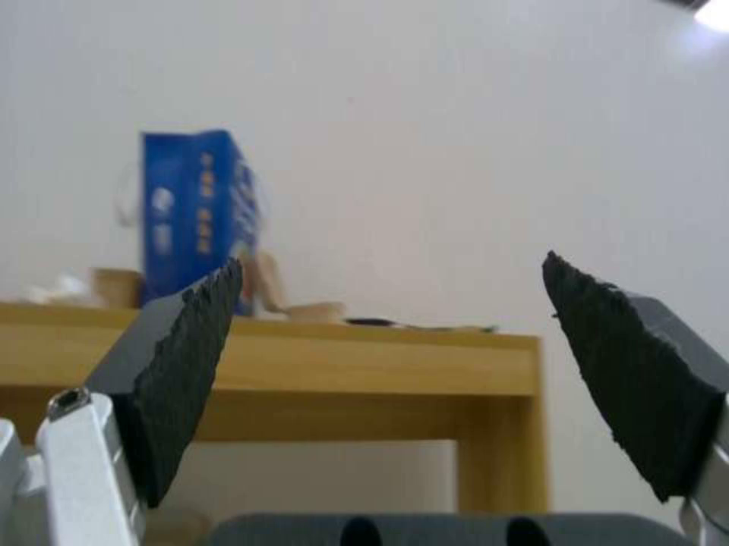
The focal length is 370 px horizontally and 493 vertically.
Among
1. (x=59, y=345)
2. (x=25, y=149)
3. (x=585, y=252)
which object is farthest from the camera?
(x=585, y=252)

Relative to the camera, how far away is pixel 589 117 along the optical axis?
4.505ft

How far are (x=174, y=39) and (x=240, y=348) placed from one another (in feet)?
2.95

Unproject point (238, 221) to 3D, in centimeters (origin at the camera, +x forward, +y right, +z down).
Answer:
(76.8, -26.6, -8.6)

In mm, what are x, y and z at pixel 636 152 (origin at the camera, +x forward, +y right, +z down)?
(1398, 1030, -353)

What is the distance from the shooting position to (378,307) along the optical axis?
1.13 metres

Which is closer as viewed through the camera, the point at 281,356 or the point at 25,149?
the point at 281,356

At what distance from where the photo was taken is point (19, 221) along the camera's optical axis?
0.96m

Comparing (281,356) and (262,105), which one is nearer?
(281,356)

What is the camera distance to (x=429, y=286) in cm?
116.9

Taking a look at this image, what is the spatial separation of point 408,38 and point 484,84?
293mm

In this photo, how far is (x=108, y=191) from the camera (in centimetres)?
101.4

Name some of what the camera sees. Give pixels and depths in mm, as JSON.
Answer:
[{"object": "light wooden desk", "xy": [304, 364], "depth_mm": 616}, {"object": "tall blue cardboard box", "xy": [196, 216], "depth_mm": 714}]

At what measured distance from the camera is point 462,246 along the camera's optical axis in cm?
120.7

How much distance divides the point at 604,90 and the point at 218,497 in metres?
1.67

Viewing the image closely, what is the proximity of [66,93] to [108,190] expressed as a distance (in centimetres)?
24.1

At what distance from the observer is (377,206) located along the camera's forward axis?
116.5 cm

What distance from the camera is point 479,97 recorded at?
128.8cm
